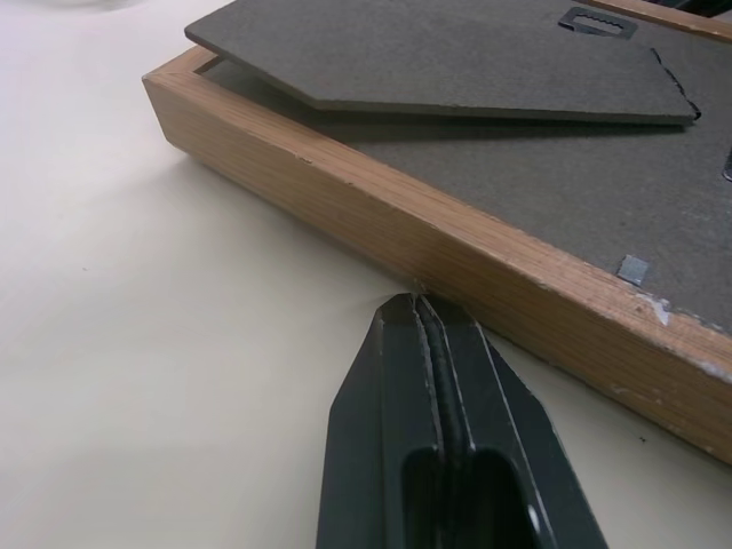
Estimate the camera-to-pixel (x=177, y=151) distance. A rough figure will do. 0.14 m.
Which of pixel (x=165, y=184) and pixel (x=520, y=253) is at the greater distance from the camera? Pixel (x=165, y=184).
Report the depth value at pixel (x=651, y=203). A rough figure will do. 0.10 m.
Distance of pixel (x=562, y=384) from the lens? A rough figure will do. 0.09 m.
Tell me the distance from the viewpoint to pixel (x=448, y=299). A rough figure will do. 0.09 m.
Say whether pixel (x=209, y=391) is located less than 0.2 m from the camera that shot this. Yep.
